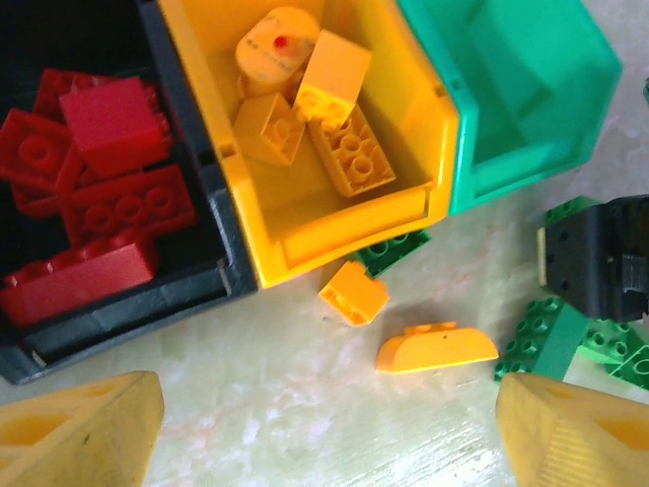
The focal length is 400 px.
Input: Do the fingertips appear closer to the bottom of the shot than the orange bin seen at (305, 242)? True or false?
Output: true
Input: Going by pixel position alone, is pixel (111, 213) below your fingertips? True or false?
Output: false
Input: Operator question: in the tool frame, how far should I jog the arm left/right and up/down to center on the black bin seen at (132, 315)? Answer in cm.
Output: 9.5 cm left; 5.1 cm down
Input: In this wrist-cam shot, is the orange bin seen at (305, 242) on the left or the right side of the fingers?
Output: left
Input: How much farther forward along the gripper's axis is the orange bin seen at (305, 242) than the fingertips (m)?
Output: 0.114 m
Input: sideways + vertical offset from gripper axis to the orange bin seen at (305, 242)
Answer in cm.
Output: 1.3 cm left; 2.9 cm down
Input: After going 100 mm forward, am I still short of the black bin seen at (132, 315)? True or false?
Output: false
